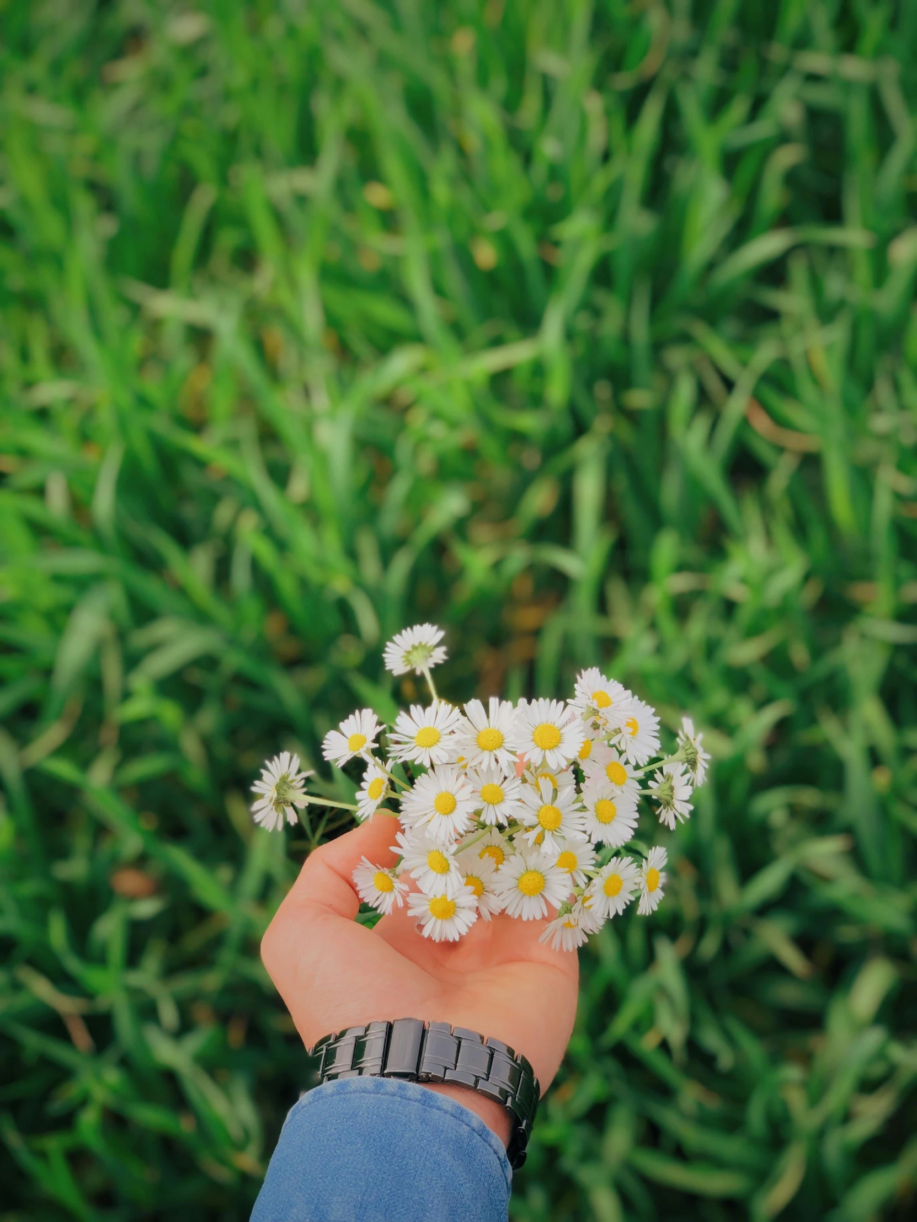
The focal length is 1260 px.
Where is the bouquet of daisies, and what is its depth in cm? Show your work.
Location: (505, 799)
Opposite edges: (256, 784), (685, 814)
Size in pixels = √((685 - 256)² + (814 - 784)²) = 430 px
Physical size ≈ 11.9 cm
Distance = focal length · physical size / size in pixels = 1260 · 11.9 / 430 = 34.9 cm
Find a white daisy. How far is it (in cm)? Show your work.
Location: (279, 792)
Opposite edges: (268, 830), (291, 755)
Size in pixels = √((291 - 268)² + (830 - 755)²) = 78 px
Physical size ≈ 2.3 cm
Distance = focal length · physical size / size in pixels = 1260 · 2.3 / 78 = 37.2 cm
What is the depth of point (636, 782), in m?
0.360
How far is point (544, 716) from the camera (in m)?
0.346
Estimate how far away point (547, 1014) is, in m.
0.394
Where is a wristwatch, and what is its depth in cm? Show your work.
Location: (437, 1065)
Opposite edges: (326, 1035), (539, 1094)
Size in pixels = √((539 - 326)² + (1094 - 1035)²) = 221 px
Physical size ≈ 6.2 cm
Distance = focal length · physical size / size in pixels = 1260 · 6.2 / 221 = 35.3 cm
